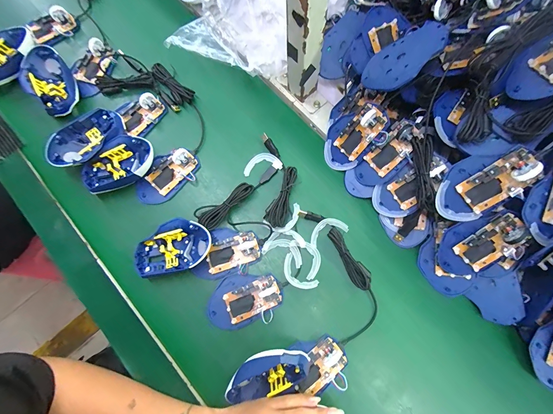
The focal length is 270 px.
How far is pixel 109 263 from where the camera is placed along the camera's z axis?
0.452 metres

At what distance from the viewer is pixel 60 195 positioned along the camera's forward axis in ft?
1.512

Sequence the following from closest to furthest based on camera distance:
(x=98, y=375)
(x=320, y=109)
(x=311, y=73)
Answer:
(x=98, y=375), (x=311, y=73), (x=320, y=109)

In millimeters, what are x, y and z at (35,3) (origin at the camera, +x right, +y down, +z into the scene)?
(-493, -418, 583)

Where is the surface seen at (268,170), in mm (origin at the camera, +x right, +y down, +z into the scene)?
(-12, -61, 453)

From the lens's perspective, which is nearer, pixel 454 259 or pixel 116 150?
pixel 454 259

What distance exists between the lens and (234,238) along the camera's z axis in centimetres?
41.9

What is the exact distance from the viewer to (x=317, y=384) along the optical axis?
368mm

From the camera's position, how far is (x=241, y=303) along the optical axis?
1.301 feet

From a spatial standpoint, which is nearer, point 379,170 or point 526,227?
point 526,227

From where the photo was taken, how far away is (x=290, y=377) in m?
0.348

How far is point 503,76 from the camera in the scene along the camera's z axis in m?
0.308

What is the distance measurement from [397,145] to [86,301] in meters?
0.519

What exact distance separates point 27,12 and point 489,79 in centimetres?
85.1

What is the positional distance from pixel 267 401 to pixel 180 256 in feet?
0.748

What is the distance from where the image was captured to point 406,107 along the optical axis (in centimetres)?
42.4

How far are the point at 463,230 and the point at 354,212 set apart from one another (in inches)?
8.10

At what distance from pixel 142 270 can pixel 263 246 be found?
17.7cm

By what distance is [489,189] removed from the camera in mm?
319

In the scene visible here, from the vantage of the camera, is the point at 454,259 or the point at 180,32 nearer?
the point at 454,259

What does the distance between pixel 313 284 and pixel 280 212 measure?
0.121 m

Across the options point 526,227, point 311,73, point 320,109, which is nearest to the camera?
point 526,227

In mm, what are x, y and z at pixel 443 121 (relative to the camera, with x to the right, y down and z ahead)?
(220, -112, 347)
